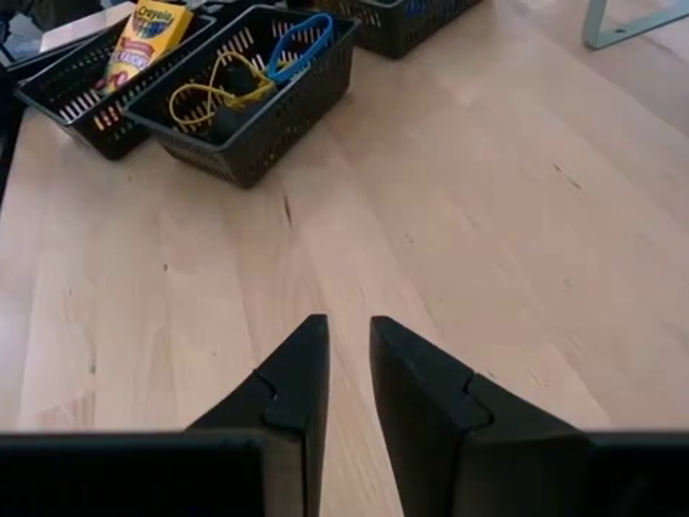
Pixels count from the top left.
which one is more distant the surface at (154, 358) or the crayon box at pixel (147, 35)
The crayon box at pixel (147, 35).
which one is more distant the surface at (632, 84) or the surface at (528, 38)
The surface at (528, 38).
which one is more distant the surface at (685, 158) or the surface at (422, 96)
The surface at (422, 96).
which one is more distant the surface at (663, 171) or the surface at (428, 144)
The surface at (428, 144).
